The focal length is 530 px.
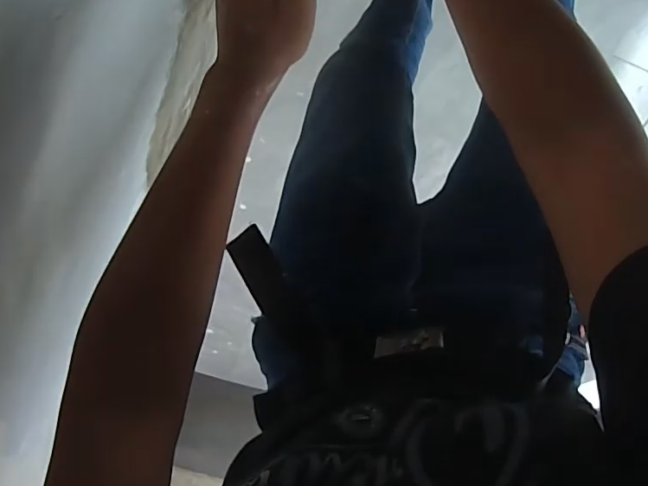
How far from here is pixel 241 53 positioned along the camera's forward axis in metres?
0.319

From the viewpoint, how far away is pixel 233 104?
1.060 ft

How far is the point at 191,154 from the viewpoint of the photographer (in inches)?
12.64

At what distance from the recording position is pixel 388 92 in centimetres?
66.6

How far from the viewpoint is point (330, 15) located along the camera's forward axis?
1.039m
